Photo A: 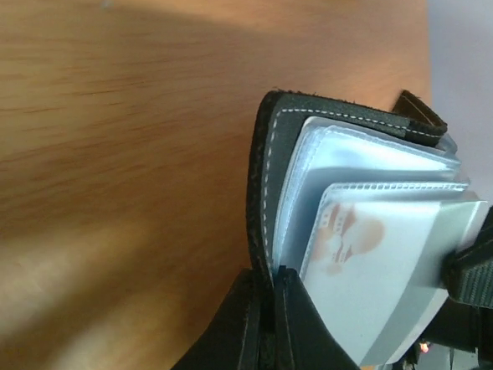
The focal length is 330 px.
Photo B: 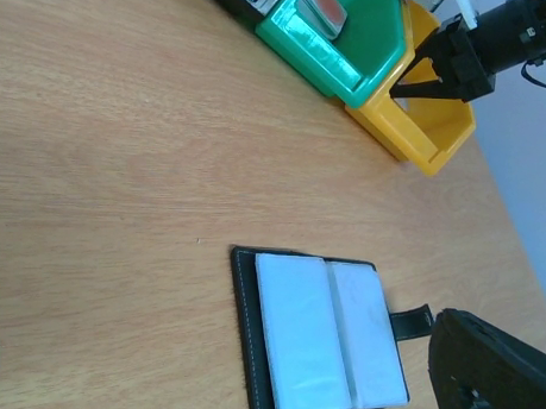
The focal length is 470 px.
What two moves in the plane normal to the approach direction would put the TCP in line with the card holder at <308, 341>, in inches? Move the gripper 2 inches right and 6 inches down.
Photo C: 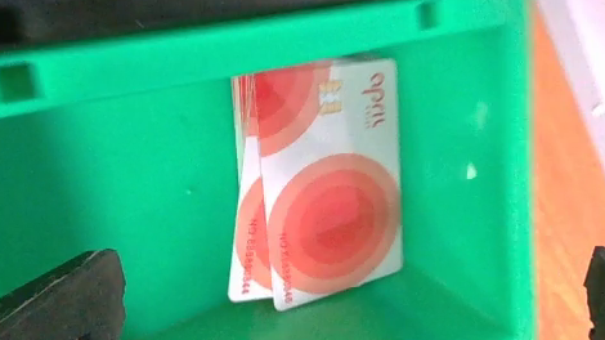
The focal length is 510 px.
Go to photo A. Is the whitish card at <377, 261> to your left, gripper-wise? no
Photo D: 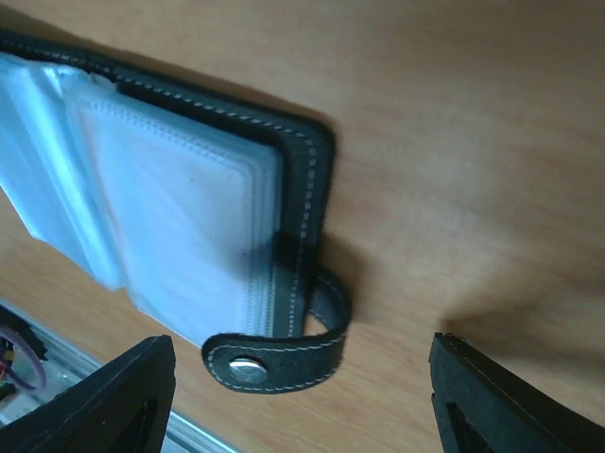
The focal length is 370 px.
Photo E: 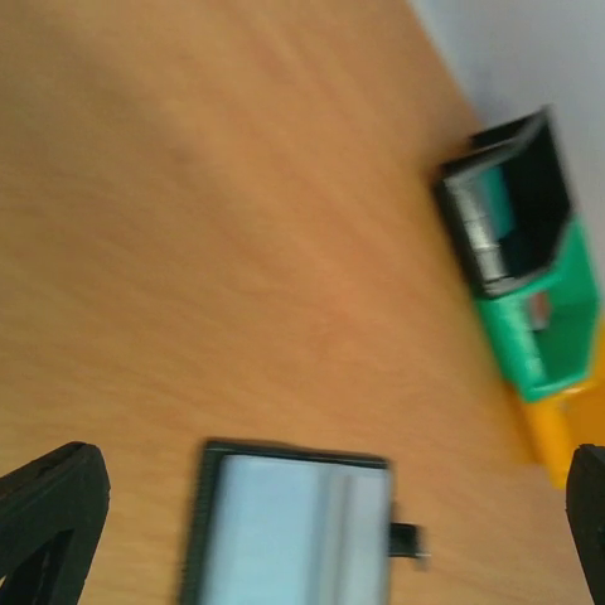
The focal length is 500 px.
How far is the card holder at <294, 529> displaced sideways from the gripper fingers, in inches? About 1 inch left.
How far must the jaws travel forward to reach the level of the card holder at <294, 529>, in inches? Approximately 4 inches.
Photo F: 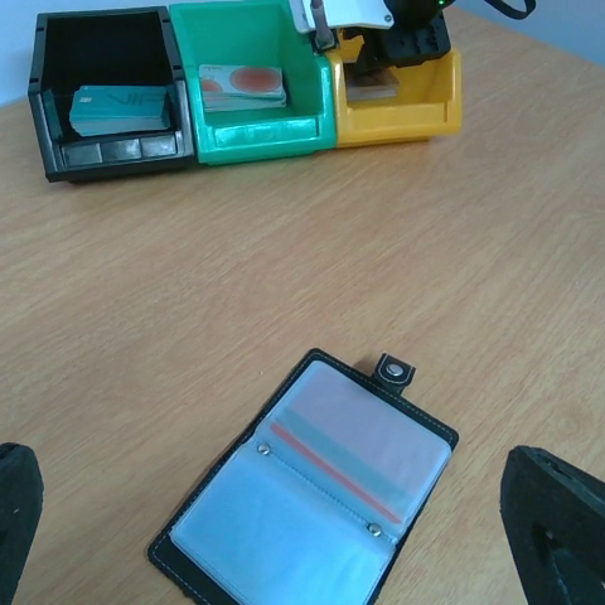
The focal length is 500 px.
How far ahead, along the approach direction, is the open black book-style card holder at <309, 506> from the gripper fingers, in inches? Approximately 4 inches.
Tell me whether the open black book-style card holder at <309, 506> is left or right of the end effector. That's right.
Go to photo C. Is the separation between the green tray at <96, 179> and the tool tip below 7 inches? yes
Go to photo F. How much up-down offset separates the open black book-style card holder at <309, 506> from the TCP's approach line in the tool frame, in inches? Go 5 inches down.
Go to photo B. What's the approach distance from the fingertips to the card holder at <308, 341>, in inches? 5 inches from the fingertips.
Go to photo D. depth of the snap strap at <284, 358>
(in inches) 4 inches from the camera.
